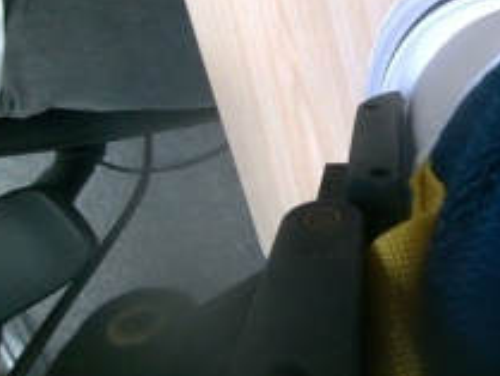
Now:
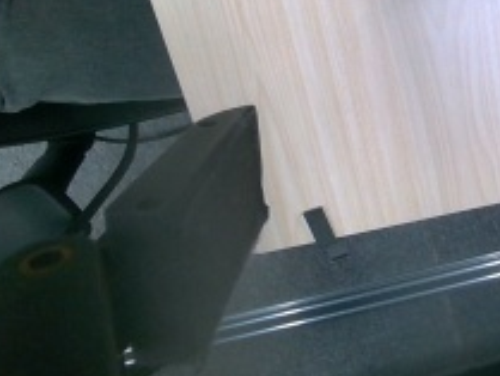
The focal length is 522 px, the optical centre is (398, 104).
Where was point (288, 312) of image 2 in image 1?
hidden
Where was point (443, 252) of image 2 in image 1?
hidden
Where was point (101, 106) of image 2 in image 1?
[116, 114]
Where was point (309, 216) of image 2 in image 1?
hidden
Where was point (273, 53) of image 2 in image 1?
[312, 43]
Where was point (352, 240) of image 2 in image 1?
hidden
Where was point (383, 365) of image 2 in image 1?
out of view
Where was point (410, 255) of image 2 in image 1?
hidden
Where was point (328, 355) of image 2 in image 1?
out of view
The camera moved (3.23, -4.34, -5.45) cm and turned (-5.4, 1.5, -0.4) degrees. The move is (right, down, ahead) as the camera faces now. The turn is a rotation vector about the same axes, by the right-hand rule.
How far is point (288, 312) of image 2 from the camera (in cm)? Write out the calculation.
In image 1: hidden, so can't triangulate
Depth by eye ≈ 132.5 cm
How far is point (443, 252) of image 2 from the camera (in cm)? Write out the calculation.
In image 1: hidden, so can't triangulate
Depth by eye ≈ 130.1 cm
